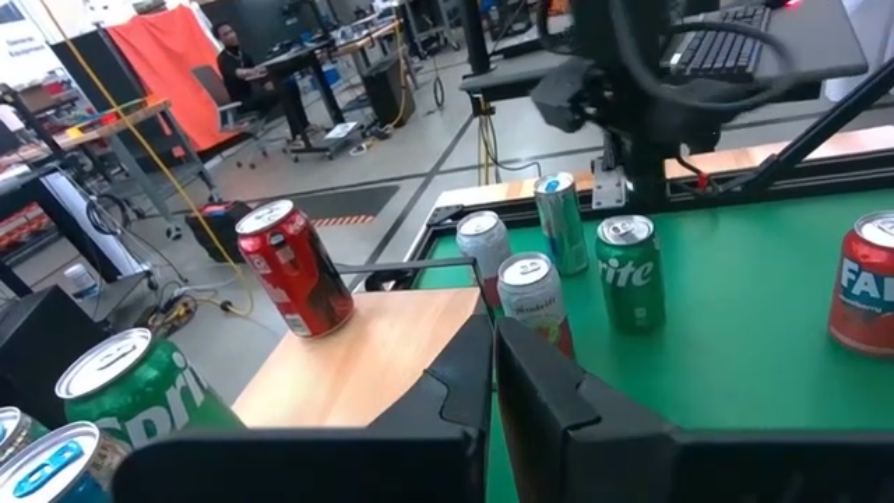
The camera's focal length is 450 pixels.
If you trim the photo inward from its left edge, which gets cut off first, the red cola can located at (281, 245) or the green can located at (629, 253)? The red cola can
The red cola can located at (281, 245) would fall on which page of a book spread, left or right, if the image is printed mirrored? Right
